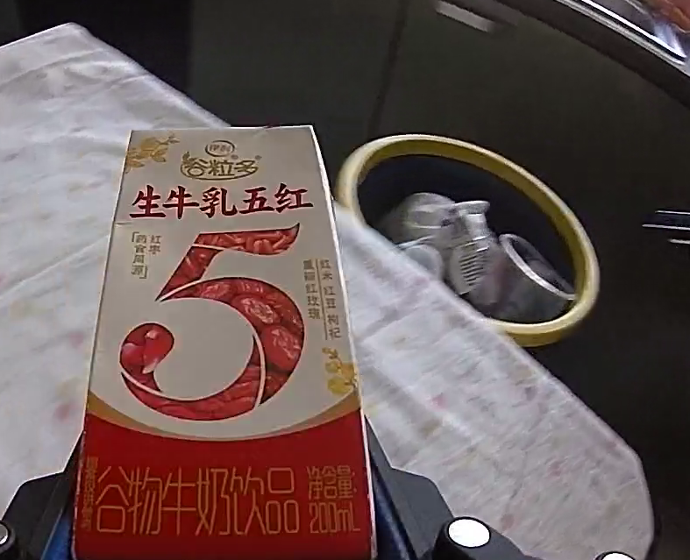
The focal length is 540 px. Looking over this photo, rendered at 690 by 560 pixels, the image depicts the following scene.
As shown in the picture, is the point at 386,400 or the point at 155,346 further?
the point at 386,400

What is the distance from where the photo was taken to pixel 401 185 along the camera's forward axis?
19.64 inches

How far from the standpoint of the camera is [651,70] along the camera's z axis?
0.59 metres

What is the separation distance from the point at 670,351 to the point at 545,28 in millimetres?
553

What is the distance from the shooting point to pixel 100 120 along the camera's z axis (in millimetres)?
337

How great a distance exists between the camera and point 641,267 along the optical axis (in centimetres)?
76.1

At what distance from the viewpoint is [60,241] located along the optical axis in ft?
0.84

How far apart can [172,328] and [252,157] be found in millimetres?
54

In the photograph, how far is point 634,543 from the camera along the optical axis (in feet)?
0.72

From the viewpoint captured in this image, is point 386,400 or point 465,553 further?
point 386,400

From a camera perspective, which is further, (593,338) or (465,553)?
(593,338)

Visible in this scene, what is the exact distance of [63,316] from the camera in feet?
0.74

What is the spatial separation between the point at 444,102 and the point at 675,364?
588 mm

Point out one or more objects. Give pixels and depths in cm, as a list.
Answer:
- bin (474,240): 39.3 cm

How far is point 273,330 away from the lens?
10.4 centimetres

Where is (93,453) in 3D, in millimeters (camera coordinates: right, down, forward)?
(-41, 29, 80)

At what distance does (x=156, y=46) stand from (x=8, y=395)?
0.98 m

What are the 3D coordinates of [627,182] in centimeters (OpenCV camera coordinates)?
(41.8, -14.0, 70.1)
